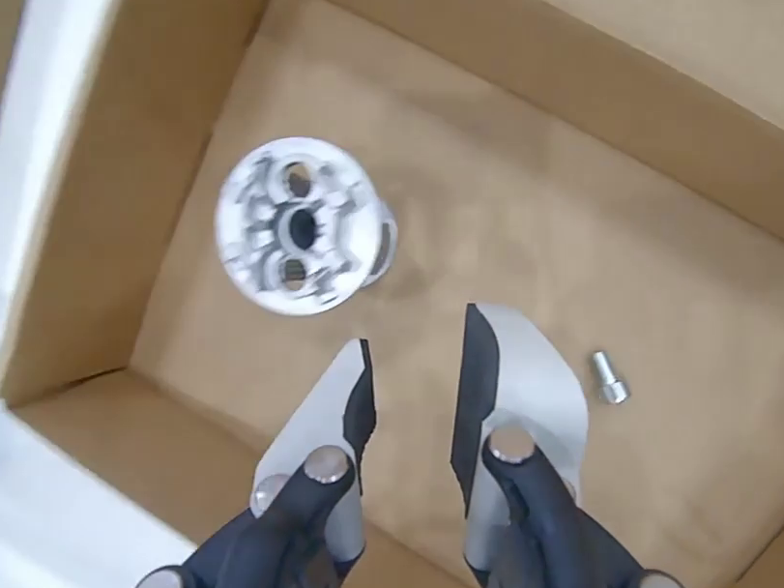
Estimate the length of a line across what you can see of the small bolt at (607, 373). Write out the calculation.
Actual span ~ 2.4 cm
Edges: (598, 350), (619, 402)
Span in the image = sqrt((619 - 598)**2 + (402 - 350)**2) = 56 px
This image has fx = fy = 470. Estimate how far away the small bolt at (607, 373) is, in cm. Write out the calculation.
Depth = focal length * actual span / span in the image = 470 * 2.4 / 56 = 20.1 cm
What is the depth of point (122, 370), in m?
0.239
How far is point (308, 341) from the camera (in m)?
0.227
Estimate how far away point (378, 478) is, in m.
0.226
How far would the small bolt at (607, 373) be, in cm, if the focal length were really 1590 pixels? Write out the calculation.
Depth = focal length * actual span / span in the image = 1590 * 2.4 / 56 = 68.1 cm
